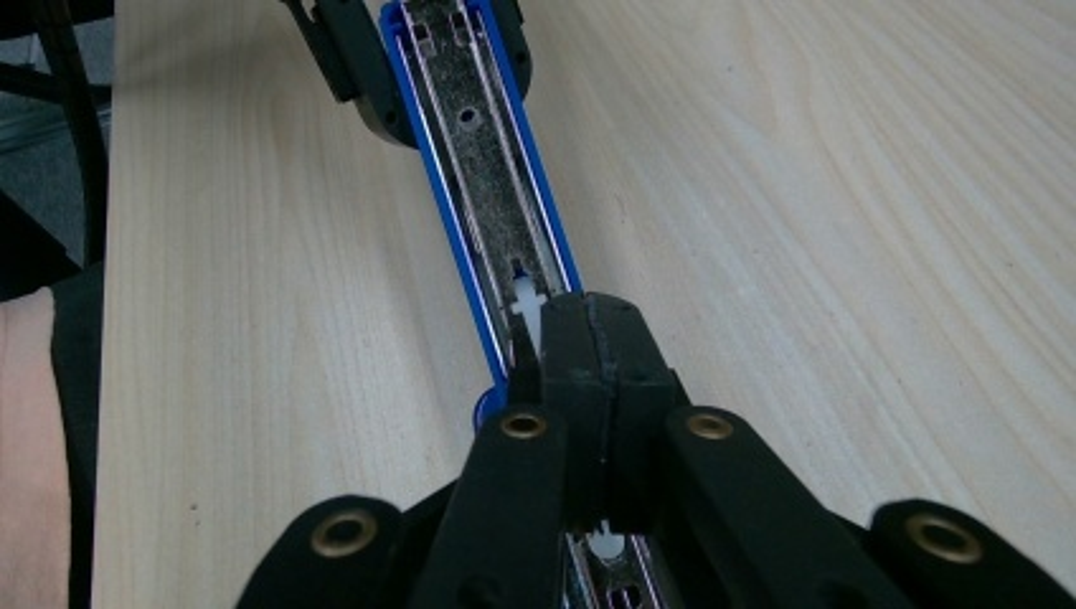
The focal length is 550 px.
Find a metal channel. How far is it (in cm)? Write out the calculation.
Position in the image: (465, 107)
Edges: (446, 189), (528, 162)
Span in pixels = √((528 − 446)² + (189 − 162)²) = 86 px
Physical span ≈ 2.1 cm
Distance = focal length × physical span ÷ span in pixels = 550 × 2.1 ÷ 86 = 13.4 cm
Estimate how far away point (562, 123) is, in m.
0.20
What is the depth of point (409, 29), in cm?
13.1
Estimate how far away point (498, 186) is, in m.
0.14
